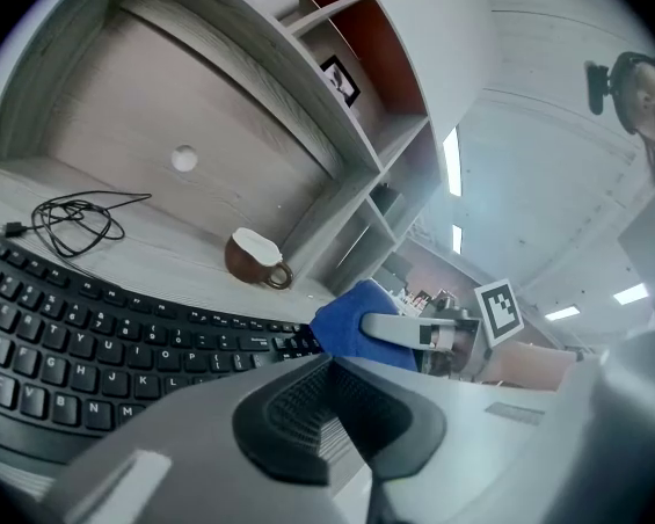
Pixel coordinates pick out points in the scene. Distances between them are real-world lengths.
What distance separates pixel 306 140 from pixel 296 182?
10.0 centimetres

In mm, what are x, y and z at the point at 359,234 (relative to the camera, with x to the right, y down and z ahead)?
(120, -102, 640)

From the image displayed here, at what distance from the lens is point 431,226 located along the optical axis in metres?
4.339

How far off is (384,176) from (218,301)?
1.944ft

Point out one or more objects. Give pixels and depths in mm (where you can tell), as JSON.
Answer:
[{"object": "cloth", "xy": [348, 320], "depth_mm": 186}, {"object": "keys", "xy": [78, 336]}]

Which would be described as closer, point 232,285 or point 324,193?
point 232,285

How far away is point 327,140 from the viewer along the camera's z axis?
363 millimetres

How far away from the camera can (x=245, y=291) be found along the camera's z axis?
0.265 meters

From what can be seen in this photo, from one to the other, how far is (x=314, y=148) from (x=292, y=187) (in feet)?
0.340

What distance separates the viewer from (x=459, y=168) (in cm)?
164.4

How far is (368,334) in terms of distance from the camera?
0.581ft

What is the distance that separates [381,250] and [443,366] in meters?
0.441

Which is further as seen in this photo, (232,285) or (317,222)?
(317,222)

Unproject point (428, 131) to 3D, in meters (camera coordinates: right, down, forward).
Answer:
(0.269, -0.357, 0.373)

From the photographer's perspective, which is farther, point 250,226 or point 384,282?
point 384,282

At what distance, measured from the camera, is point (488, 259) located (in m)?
3.257

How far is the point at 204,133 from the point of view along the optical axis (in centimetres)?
24.6

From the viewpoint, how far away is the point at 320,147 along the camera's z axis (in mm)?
369
